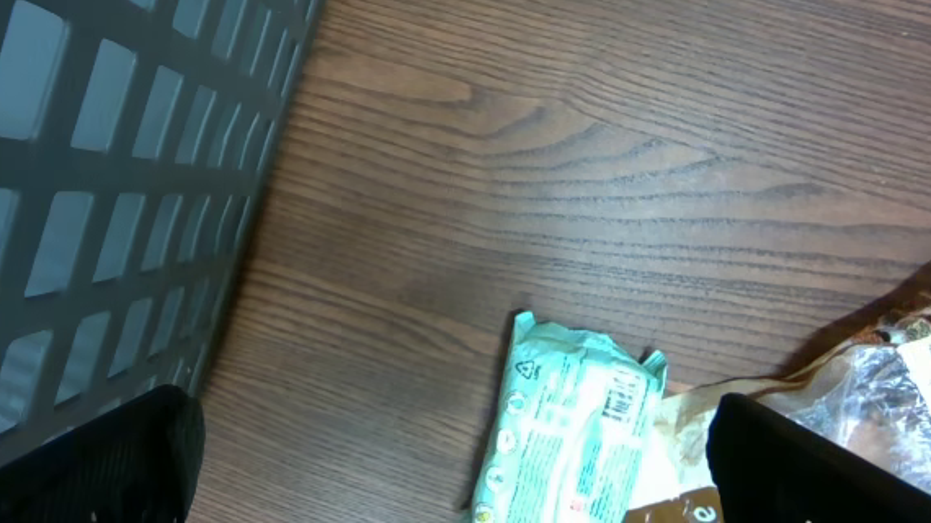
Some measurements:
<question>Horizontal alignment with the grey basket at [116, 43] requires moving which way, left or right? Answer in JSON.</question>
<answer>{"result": "left"}</answer>
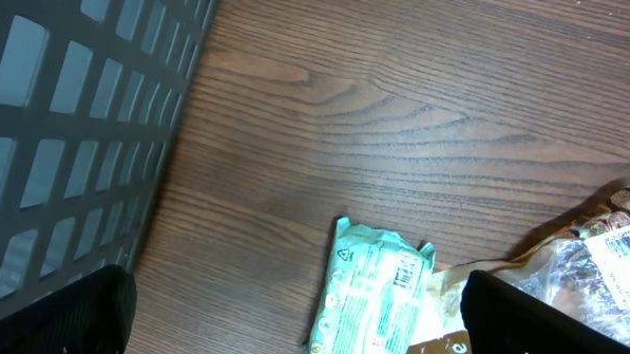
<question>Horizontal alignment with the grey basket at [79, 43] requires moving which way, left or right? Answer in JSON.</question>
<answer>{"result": "left"}</answer>
